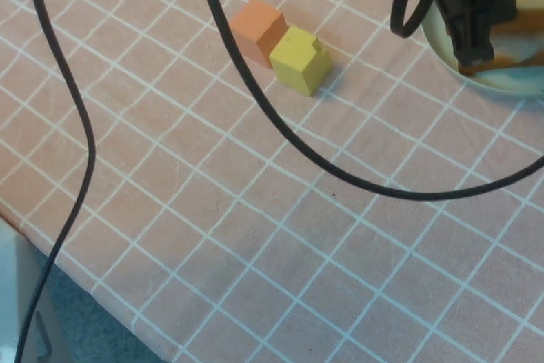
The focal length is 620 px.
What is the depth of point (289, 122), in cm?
53.3
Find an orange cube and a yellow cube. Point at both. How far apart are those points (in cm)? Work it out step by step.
Orange cube: at (258, 25), depth ~ 53.4 cm
Yellow cube: at (301, 61), depth ~ 51.3 cm
Gap across the image ~ 5.3 cm
Depth gap = 53.4 - 51.3 = 2.1 cm
Distance = sqrt(gap across the image**2 + depth gap**2) = sqrt(5.3**2 + 2.1**2) = 5.7 cm
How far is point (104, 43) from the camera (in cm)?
60.7
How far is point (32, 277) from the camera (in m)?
0.545
